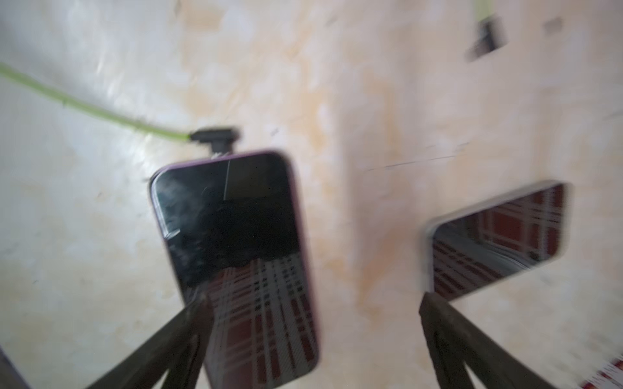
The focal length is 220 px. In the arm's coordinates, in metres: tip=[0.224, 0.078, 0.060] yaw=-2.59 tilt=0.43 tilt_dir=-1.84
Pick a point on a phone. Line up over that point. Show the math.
Phone: at (232, 242)
Where the gripper would land: (290, 260)
Gap right in the picture ≈ -0.035 m
Gap up in the picture ≈ 0.016 m
Picture right, in the arm's axes = (cos(yaw), sin(yaw)) = (cos(-2.59), sin(-2.59)) = (-0.852, -0.524)
Picture up, in the arm's axes = (-sin(yaw), cos(yaw)) = (0.524, -0.852)
Move = gap right × picture right + gap up × picture up = -0.035 × (-0.852, -0.524) + 0.016 × (0.524, -0.852) = (0.038, 0.005) m
Target = tip + move = (0.224, 0.078) + (0.038, 0.005) = (0.262, 0.083) m
Distance to move = √(0.038² + 0.005²) = 0.038 m
Lined up already (within 0.02 m)? 0.038 ≥ 0.02, so no
